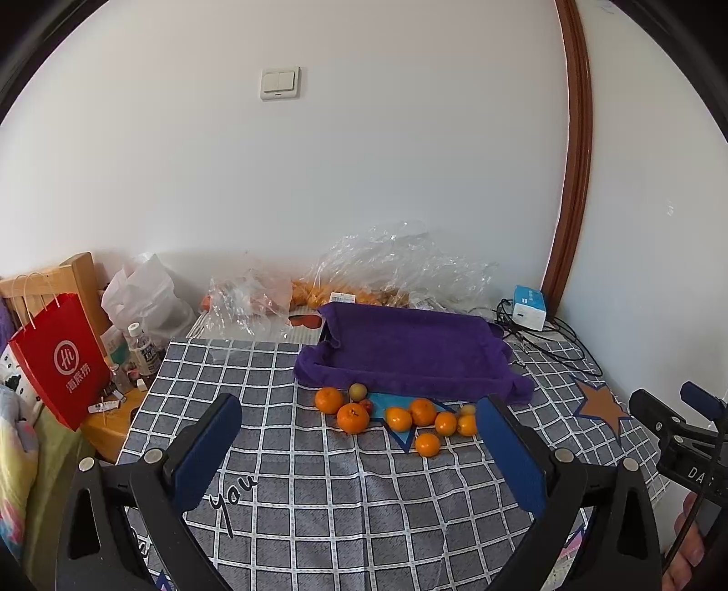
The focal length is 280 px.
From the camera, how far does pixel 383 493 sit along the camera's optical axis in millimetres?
266

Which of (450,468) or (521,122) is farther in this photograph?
(521,122)

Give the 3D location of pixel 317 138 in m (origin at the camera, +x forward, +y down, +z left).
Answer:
(0.525, -0.392, 0.093)

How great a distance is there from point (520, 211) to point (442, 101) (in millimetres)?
354

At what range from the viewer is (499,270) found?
71.3cm

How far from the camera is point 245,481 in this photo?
26.4cm

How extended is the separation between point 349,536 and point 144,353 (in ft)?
1.691

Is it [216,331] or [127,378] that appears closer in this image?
[216,331]

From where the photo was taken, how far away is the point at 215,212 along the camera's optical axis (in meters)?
0.583

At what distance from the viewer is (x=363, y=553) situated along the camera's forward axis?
206 millimetres

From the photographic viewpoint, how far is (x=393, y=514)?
24.5cm

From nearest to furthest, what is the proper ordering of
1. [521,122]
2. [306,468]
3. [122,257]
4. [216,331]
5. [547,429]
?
[306,468], [547,429], [216,331], [521,122], [122,257]

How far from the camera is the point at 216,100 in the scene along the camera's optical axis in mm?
442

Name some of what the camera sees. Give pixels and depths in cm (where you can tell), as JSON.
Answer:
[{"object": "light switch", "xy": [280, 83], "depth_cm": 43.9}, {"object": "red paper bag", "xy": [62, 359]}]

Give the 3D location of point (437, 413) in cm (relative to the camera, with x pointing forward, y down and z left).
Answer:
(38.5, 14.5, -11.6)

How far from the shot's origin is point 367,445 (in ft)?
1.091

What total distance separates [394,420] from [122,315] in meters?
0.621

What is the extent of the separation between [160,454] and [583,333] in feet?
2.876
